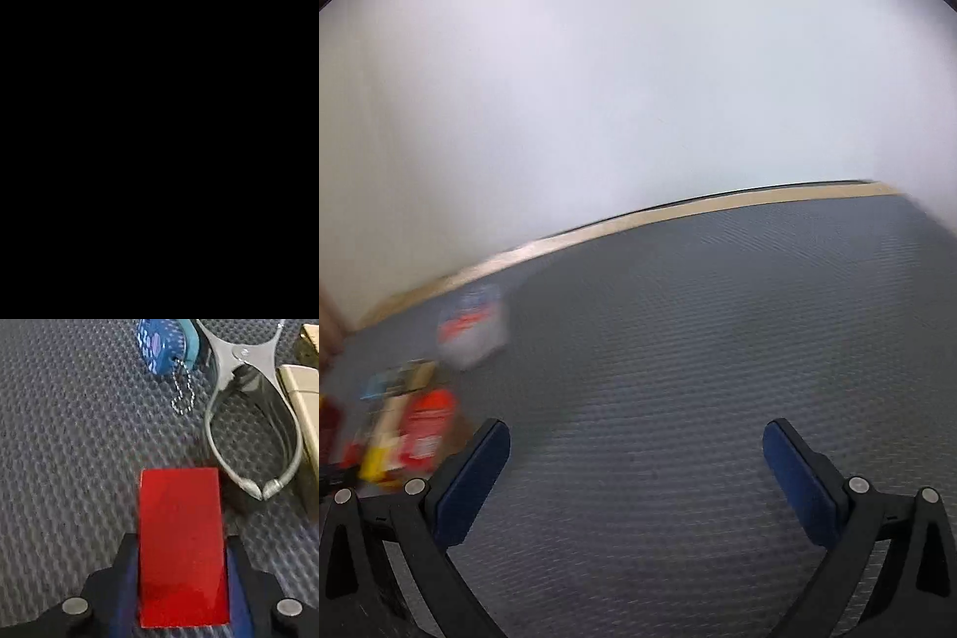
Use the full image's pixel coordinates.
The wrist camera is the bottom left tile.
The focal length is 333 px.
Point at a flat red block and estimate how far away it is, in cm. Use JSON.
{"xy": [181, 513], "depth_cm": 11.6}
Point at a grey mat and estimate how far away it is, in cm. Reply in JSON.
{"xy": [24, 406], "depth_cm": 15.5}
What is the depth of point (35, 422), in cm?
15.0
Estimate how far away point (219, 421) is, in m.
0.158
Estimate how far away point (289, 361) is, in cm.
18.7
